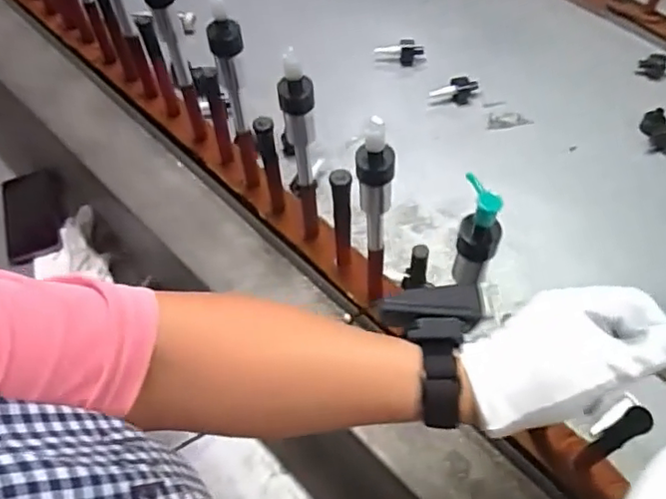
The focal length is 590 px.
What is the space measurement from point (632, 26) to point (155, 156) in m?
0.714

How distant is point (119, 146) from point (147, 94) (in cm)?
7.6

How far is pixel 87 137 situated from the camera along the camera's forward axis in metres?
0.794

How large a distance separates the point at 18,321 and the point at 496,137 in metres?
0.644

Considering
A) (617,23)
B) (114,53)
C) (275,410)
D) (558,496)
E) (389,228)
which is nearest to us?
(275,410)

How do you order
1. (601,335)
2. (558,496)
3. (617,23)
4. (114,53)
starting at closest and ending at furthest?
(601,335), (558,496), (114,53), (617,23)

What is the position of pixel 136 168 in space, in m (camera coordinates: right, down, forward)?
(-0.245, -0.102, 0.763)

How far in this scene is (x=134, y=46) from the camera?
2.402 ft

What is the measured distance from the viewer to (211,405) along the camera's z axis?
1.242ft

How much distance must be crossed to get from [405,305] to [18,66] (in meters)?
0.711

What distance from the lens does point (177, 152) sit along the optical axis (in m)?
0.755

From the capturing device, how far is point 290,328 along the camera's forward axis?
1.235ft

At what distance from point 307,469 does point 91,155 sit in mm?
486

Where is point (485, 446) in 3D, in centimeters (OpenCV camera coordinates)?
(14.9, 19.2, 56.9)

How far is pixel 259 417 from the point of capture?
0.386 m

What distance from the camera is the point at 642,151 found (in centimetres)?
75.1

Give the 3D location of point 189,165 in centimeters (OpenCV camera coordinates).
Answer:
(-17.5, -10.4, 74.4)

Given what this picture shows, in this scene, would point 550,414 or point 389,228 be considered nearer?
point 550,414

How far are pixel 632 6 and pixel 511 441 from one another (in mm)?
693

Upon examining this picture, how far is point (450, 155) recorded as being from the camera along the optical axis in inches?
30.76

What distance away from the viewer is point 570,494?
20.33 inches

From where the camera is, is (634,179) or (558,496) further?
(634,179)
